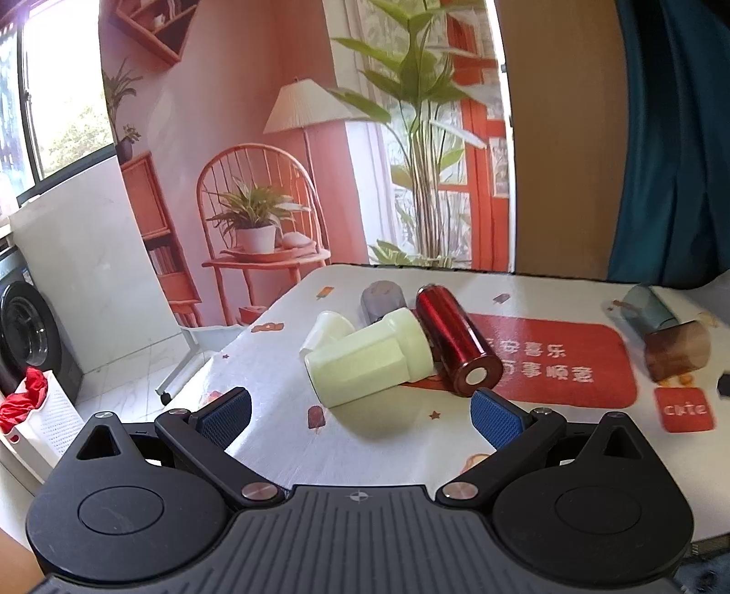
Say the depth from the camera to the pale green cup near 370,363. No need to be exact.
The pale green cup near 370,363 sits about 38 centimeters away.
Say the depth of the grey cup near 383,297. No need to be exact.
The grey cup near 383,297 sits about 52 centimeters away.
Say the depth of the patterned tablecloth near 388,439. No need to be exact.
The patterned tablecloth near 388,439 sits about 36 centimeters away.
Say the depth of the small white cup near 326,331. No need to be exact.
The small white cup near 326,331 sits about 46 centimeters away.
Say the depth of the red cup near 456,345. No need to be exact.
The red cup near 456,345 sits about 40 centimeters away.
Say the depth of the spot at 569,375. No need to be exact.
The spot at 569,375 sits about 38 centimeters away.
